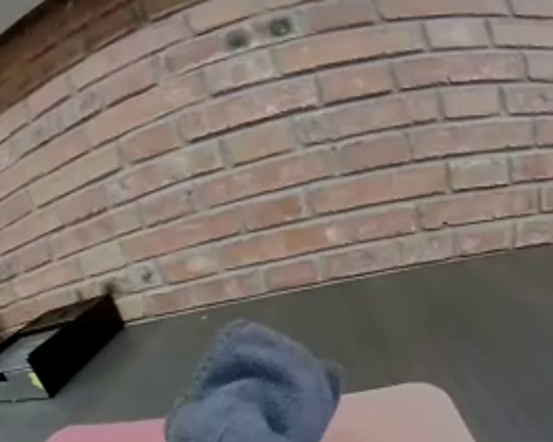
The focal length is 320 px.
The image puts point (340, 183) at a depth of 548 mm.
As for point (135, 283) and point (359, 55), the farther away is point (135, 283).
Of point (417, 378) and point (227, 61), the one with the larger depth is point (227, 61).
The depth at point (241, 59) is 537 mm.
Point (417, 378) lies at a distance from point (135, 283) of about 549 mm.
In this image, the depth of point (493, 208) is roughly 528 mm.
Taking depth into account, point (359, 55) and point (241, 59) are 186 mm apart.
